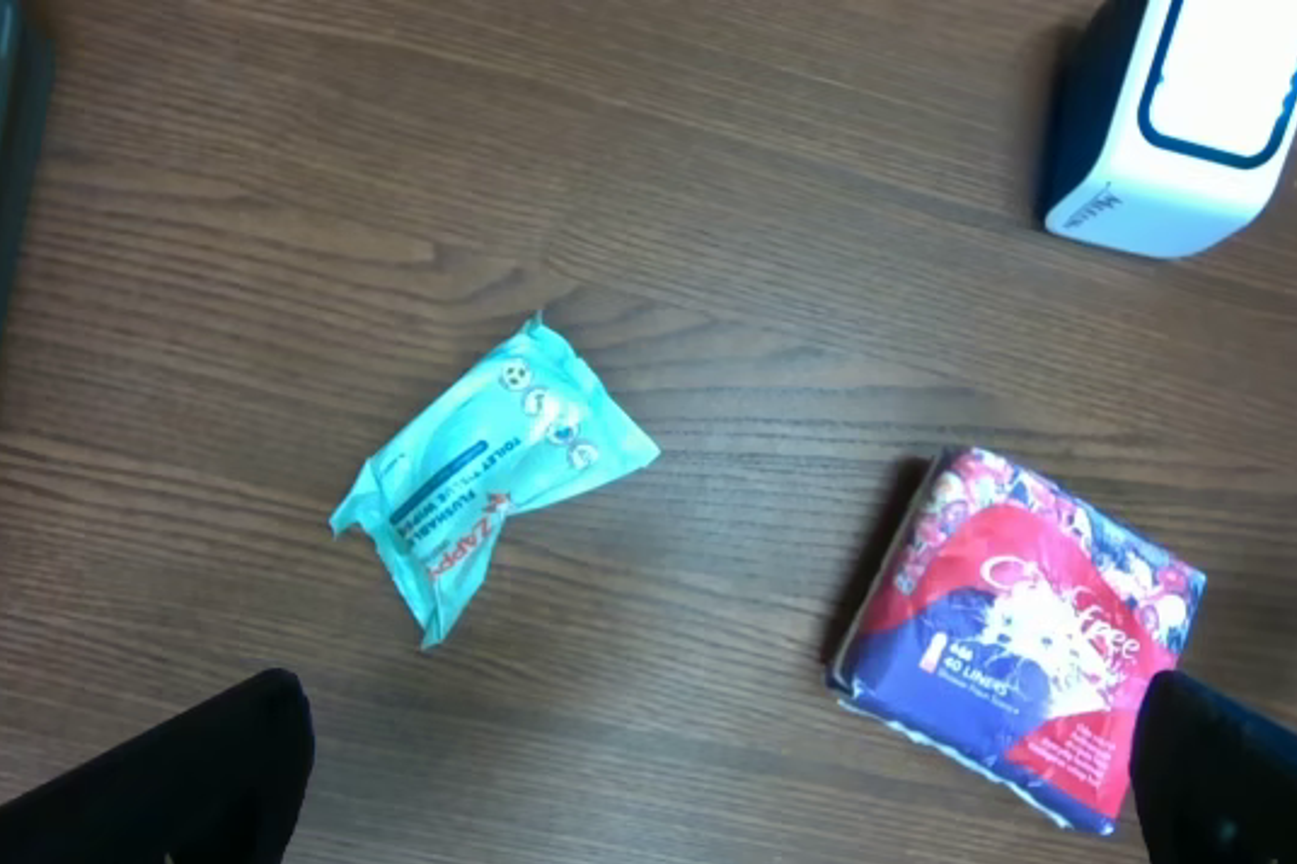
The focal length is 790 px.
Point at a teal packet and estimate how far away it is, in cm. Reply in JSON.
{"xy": [523, 436], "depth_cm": 32.8}
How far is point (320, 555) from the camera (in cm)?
33.5
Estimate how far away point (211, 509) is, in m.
0.330
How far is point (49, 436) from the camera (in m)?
0.322
